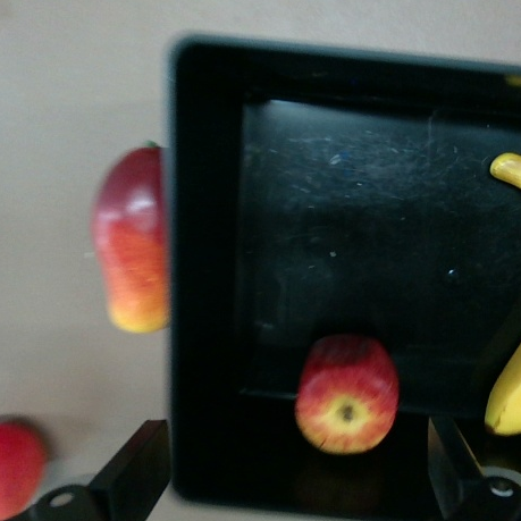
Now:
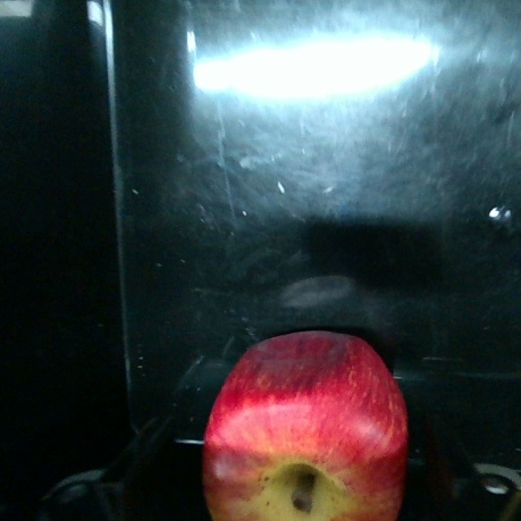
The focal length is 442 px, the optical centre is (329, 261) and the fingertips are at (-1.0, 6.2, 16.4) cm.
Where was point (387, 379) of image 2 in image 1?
[389, 360]
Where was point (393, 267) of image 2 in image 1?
[393, 299]
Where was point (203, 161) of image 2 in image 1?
[289, 238]
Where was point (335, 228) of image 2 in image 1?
[361, 277]
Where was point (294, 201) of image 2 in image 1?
[339, 261]
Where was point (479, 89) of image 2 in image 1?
[443, 209]
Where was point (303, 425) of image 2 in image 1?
[350, 381]
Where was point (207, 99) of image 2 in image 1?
[294, 205]
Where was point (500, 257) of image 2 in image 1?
[452, 295]
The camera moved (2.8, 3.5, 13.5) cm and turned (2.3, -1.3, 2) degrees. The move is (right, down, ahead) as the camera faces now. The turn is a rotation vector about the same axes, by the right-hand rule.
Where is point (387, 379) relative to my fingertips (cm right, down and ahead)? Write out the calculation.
In image 1: (389, 360)
Lens distortion: small
Without the rotation = (389, 360) rotated by (-2.3, 1.3, -2) degrees = (404, 377)
Shift in x = 404 - 387 = 17 px
Pixels from centre = 404 - 329 = 75 px
Depth = (focal length * move right - pixels from centre * move ahead) / shift = (442 * 2.8 - 75 * 13.5) / 17 = (1237.6 - 1012.5) / 17 = 225.1 / 17 = 13.2 cm
Right of the camera = (x - centre x) * depth / focal length = (387 - 329) * 13.2 / 442 = 1.7 cm
Down from the camera = (y - centre y) * depth / focal length = (379 - 261) * 13.2 / 442 = 3.5 cm
From the fingertips = (right, down, depth) - fingertips = (1.7, 3.5, 13.2) - (-1.0, 6.2, 16.4) = (2.7, -2.7, -3.2) cm
Is that point where the fingertips would close? no
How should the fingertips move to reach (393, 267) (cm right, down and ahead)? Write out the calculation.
In image 1: (393, 299)
Lens distortion: small
Without the rotation = (393, 299) rotated by (-2.3, 1.3, -2) degrees = (405, 315)
Shift in y = 315 - 267 = 48 px
Pixels from centre = 315 - 261 = 54 px
Depth = (focal length * move down - pixels from centre * move ahead) / shift = (442 * 3.5 - 54 * 13.5) / 48 = (1547 - 729) / 48 = 818 / 48 = 17.0 cm
Right of the camera = (x - centre x) * depth / focal length = (393 - 329) * 17.0 / 442 = 2.5 cm
Down from the camera = (y - centre y) * depth / focal length = (267 - 261) * 17.0 / 442 = 0.2 cm
From the fingertips = (right, down, depth) - fingertips = (2.5, 0.2, 17.0) - (-1.0, 6.2, 16.4) = (3.5, -6.0, 0.6) cm
Is that point where the fingertips would close? no
